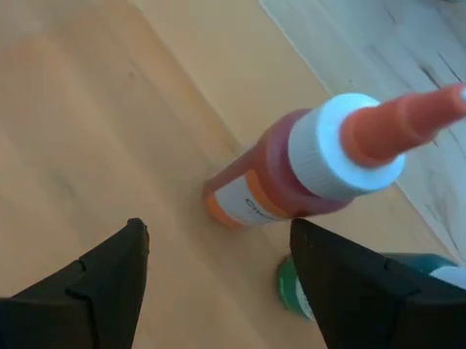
[INFO] offset to the orange-tipped bottle at <326, 158>, gripper frame (mm; positive means right and up and forward): +23, +32, -20
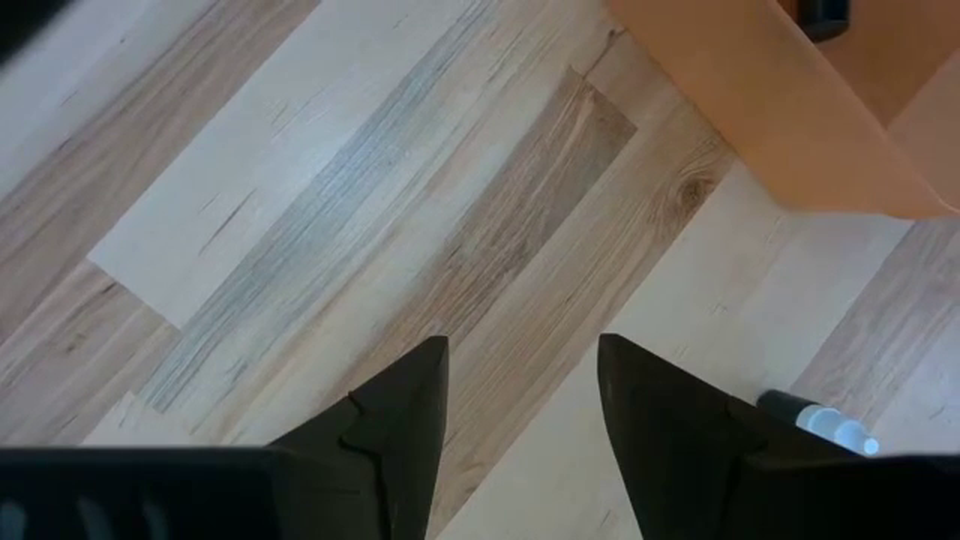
[INFO] offset to the bottle at <818, 419>, gripper frame (mm; use signs: + is right and up and forward): +121, -62, +62
